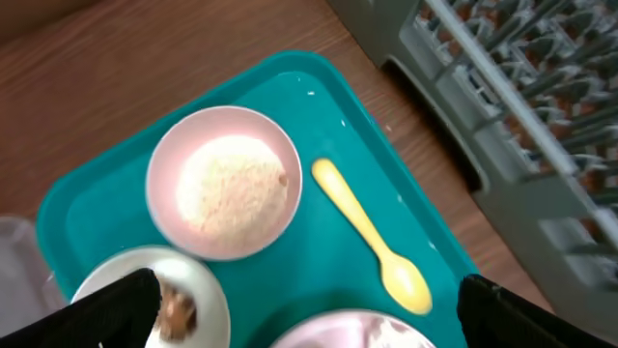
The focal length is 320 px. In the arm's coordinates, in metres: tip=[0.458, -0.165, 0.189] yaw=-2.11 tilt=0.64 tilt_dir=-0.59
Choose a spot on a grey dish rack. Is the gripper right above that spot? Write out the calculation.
Grey dish rack: at (507, 61)
Going straight down, the gripper lands at: (299, 250)
Offset right in the image ≈ 0.203 m
Offset up in the image ≈ 0.185 m
Image right, in the arm's axes = (cos(yaw), sin(yaw)) = (cos(-2.11), sin(-2.11)) = (-0.513, -0.858)
Image up, in the arm's axes = (-sin(yaw), cos(yaw)) = (0.858, -0.513)
Move = offset right · image right + offset up · image up = 0.203 · (-0.513, -0.858) + 0.185 · (0.858, -0.513) = (0.055, -0.269) m
Target = tip + move = (0.458, -0.165) + (0.055, -0.269) = (0.513, -0.434) m
Distance to move = √(0.055² + (-0.269)²) = 0.275 m
Lined up (within 0.02 m)? 0.275 ≥ 0.02, so no
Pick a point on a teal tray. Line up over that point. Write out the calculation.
Teal tray: at (312, 275)
Going straight down, the gripper lands at: (299, 250)
Offset right in the image ≈ 0.012 m
Offset up in the image ≈ -0.022 m
Image right, in the arm's axes = (cos(yaw), sin(yaw)) = (cos(-2.11), sin(-2.11)) = (-0.513, -0.858)
Image up, in the arm's axes = (-sin(yaw), cos(yaw)) = (0.858, -0.513)
Move = offset right · image right + offset up · image up = 0.012 · (-0.513, -0.858) + (-0.022) · (0.858, -0.513) = (-0.025, 0.001) m
Target = tip + move = (0.458, -0.165) + (-0.025, 0.001) = (0.433, -0.164) m
Distance to move = √((-0.025)² + 0.001²) = 0.025 m
Already lined up (within 0.02 m)? 0.025 ≥ 0.02, so no
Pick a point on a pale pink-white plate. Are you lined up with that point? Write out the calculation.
Pale pink-white plate: at (219, 121)
Going straight down, the gripper lands at: (299, 250)
Offset right in the image ≈ -0.066 m
Offset up in the image ≈ 0.103 m
Image right, in the arm's axes = (cos(yaw), sin(yaw)) = (cos(-2.11), sin(-2.11)) = (-0.513, -0.858)
Image up, in the arm's axes = (-sin(yaw), cos(yaw)) = (0.858, -0.513)
Move = offset right · image right + offset up · image up = -0.066 · (-0.513, -0.858) + 0.103 · (0.858, -0.513) = (0.122, 0.004) m
Target = tip + move = (0.458, -0.165) + (0.122, 0.004) = (0.580, -0.161) m
Distance to move = √(0.122² + 0.004²) = 0.122 m
Lined up (within 0.02 m)? 0.122 ≥ 0.02, so no
